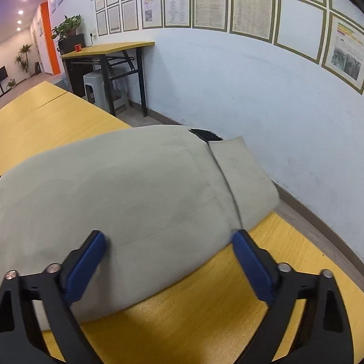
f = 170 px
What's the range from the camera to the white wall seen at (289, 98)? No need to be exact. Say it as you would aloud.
sixty-six centimetres

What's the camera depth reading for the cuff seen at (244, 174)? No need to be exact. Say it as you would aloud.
seventeen centimetres

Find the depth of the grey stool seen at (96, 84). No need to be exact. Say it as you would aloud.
one hundred nineteen centimetres

